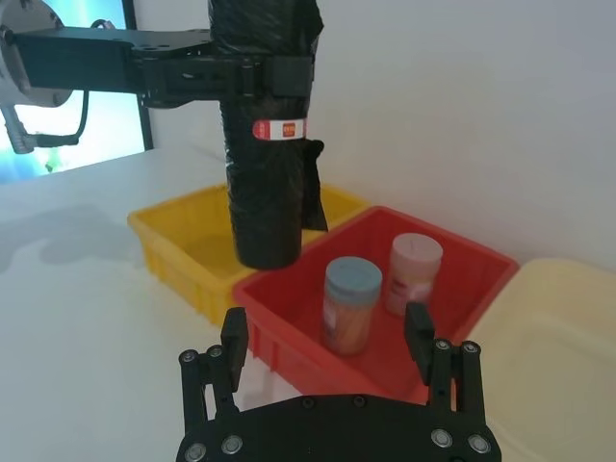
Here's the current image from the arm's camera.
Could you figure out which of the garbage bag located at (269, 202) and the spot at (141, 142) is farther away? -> spot at (141, 142)
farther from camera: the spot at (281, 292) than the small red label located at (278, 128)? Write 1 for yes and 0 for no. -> 1
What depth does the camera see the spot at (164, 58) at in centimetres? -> 17.5
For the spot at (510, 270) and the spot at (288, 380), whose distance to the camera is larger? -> spot at (510, 270)
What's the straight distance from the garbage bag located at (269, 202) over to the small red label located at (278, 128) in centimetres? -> 4.8
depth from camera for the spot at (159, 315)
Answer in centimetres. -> 39.9
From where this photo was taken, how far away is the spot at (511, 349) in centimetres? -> 36.9
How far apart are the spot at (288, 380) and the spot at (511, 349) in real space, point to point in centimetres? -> 22.1
